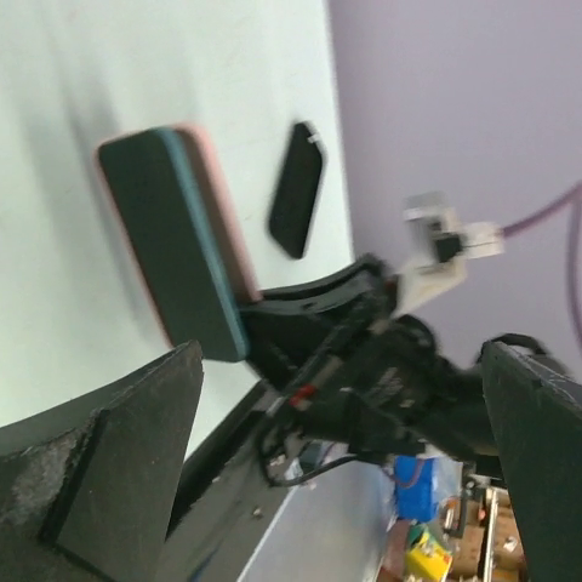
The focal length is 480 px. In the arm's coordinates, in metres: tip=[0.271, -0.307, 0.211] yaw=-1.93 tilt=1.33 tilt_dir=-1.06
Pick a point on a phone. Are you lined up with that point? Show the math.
Phone: at (291, 212)
Going straight down, the gripper lands: left of the image
Gap right in the image ≈ 0.336 m
Gap up in the image ≈ 0.091 m
Image right, in the arm's axes = (cos(yaw), sin(yaw)) = (cos(-1.93), sin(-1.93)) = (-0.352, -0.936)
Image up, in the arm's axes = (-sin(yaw), cos(yaw)) = (0.936, -0.352)
Move = gap right × image right + gap up × image up = 0.336 × (-0.352, -0.936) + 0.091 × (0.936, -0.352) = (-0.033, -0.347) m
Goal = tip + move = (0.271, -0.307) + (-0.033, -0.347) = (0.238, -0.654) m
Length of the move = √((-0.033)² + (-0.347)²) = 0.349 m
Lined up (within 0.02 m)? 0.349 ≥ 0.02, so no
